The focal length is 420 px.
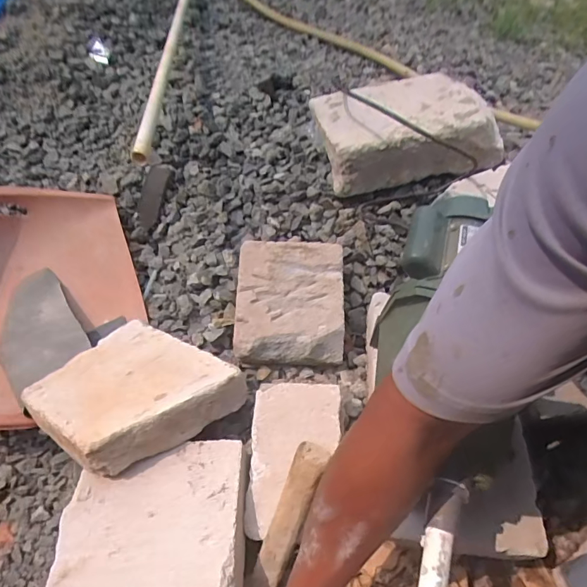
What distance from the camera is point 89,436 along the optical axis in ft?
1.611

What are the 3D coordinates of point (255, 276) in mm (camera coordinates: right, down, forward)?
(-59, -26, 653)

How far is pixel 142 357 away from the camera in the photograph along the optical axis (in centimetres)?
59.8

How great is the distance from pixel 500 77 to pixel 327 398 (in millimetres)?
969

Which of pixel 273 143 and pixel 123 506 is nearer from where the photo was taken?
pixel 123 506

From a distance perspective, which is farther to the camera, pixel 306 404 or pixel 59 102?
pixel 59 102

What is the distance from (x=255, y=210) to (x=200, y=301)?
0.190m

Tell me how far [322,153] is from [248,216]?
0.207 m

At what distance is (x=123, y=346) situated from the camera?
622 millimetres

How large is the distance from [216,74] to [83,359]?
2.056ft

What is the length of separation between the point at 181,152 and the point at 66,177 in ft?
0.840

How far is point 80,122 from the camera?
0.865m

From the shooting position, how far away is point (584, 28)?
133.1 centimetres

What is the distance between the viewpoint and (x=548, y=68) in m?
1.134

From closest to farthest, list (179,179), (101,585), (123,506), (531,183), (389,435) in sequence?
(531,183) < (389,435) < (101,585) < (123,506) < (179,179)

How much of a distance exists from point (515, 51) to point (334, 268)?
39.78 inches

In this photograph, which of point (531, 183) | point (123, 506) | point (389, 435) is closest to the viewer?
point (531, 183)

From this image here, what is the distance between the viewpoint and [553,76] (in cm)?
110.1

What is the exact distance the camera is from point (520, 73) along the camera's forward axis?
43.12 inches

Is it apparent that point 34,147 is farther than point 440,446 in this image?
Yes

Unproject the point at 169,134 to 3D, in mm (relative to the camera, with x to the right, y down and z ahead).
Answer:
(-234, -300, 794)

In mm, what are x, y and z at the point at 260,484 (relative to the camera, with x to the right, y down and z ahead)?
(-43, 246, 543)

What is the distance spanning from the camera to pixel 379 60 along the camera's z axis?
0.973m
